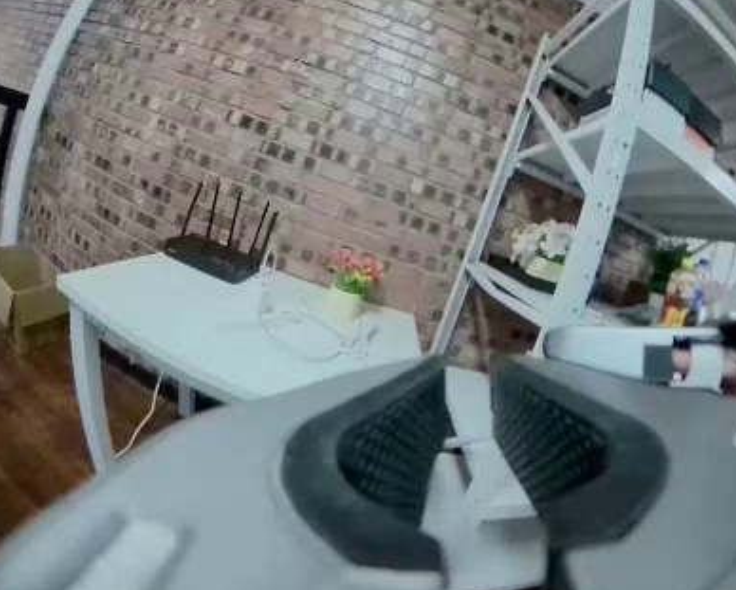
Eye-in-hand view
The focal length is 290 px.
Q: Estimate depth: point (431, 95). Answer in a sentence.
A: The depth is 807 mm.
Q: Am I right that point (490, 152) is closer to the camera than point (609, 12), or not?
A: no
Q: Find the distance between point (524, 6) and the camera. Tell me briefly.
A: 634 mm from the camera.
